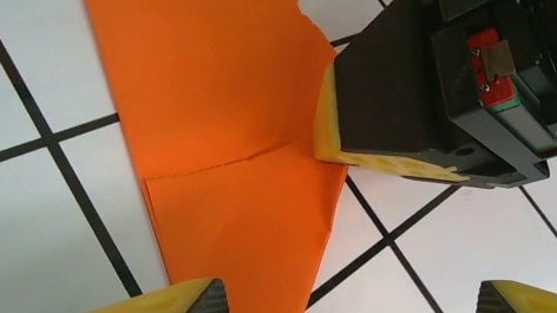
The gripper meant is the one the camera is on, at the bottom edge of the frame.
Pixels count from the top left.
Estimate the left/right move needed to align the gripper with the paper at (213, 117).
Left 5.9 centimeters
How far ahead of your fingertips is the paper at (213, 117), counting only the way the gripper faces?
11.3 centimeters
